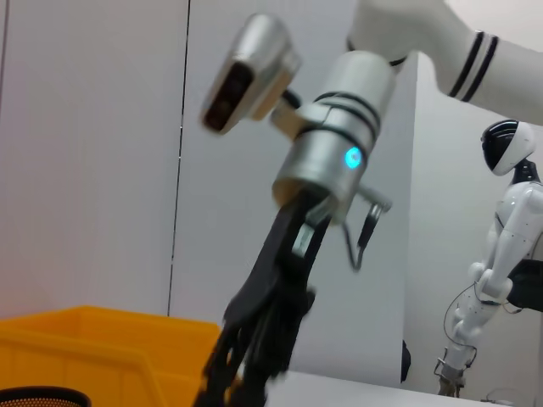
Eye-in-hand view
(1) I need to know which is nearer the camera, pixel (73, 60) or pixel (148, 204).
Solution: pixel (73, 60)
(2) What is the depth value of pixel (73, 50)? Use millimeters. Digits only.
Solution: 634
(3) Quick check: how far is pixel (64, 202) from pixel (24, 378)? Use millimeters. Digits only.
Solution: 224
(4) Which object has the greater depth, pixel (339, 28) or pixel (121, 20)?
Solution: pixel (339, 28)
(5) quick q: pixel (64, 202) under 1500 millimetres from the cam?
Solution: Yes.
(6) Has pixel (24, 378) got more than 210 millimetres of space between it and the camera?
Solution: Yes.
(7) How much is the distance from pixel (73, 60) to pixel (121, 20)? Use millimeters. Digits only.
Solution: 124
